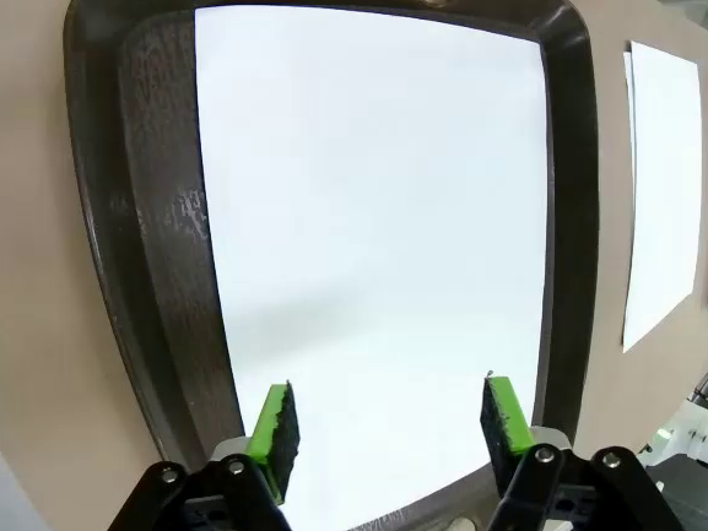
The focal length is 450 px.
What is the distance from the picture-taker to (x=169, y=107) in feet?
0.525

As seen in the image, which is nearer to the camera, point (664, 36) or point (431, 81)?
point (431, 81)

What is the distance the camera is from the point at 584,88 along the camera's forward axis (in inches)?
9.64

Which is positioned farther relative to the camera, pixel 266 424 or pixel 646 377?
pixel 646 377

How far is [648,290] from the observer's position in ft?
1.301

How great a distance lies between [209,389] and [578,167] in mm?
258

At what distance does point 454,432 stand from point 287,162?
20.5 centimetres

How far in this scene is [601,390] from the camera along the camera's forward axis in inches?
15.37

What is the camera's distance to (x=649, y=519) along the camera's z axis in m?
0.069

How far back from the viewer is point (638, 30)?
31.0 centimetres

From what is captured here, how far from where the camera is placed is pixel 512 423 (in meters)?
0.117

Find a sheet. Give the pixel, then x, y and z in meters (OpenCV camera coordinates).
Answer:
[368, 243], at (0.007, -0.011, 0.214)

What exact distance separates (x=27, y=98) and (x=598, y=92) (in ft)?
1.191

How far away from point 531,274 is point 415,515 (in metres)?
0.190

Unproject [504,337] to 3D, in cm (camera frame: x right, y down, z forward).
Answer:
(10.0, 4.8, 28.1)

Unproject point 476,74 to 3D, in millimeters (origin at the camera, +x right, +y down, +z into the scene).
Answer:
(68, -107, 225)

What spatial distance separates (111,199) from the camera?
150mm

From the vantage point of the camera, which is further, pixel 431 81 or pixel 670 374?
pixel 670 374
